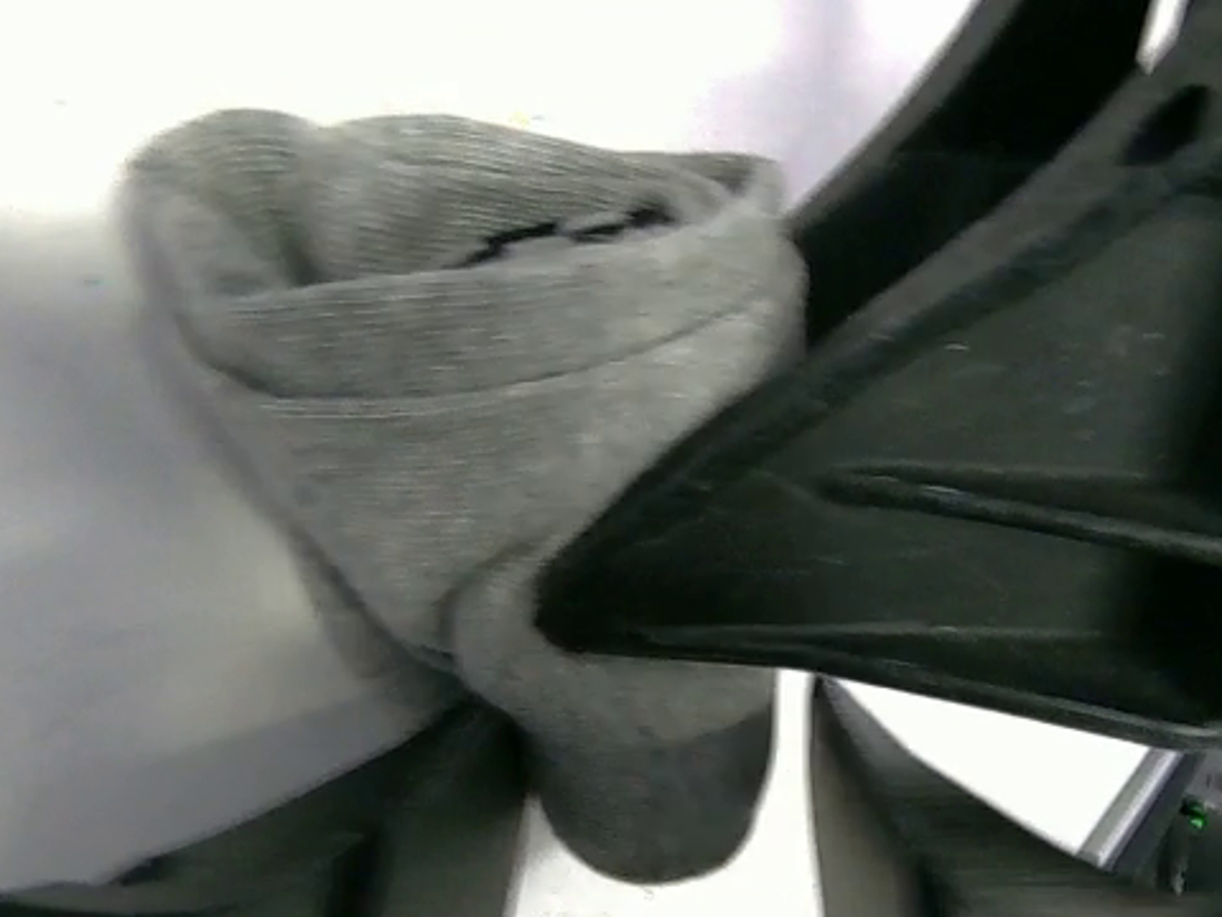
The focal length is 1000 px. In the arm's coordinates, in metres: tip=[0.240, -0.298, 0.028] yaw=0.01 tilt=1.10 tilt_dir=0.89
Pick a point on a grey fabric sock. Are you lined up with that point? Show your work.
Grey fabric sock: at (454, 324)
Spot straight below the gripper: (560, 669)
Gap right in the picture ≈ -0.050 m
Gap up in the picture ≈ 0.047 m
Picture right, in the arm's axes = (cos(yaw), sin(yaw)) = (cos(0.01), sin(0.01)) = (1.000, 0.010)
Picture up, in the arm's axes = (-sin(yaw), cos(yaw)) = (-0.010, 1.000)
Move = gap right · picture right + gap up · picture up = -0.050 · (1.000, 0.010) + 0.047 · (-0.010, 1.000) = (-0.050, 0.046) m
Goal = tip + move = (0.240, -0.298) + (-0.050, 0.046) = (0.190, -0.252) m
Length of the move = √((-0.050)² + 0.046²) = 0.068 m
Lined up (within 0.02 m)? 0.068 ≥ 0.02, so no
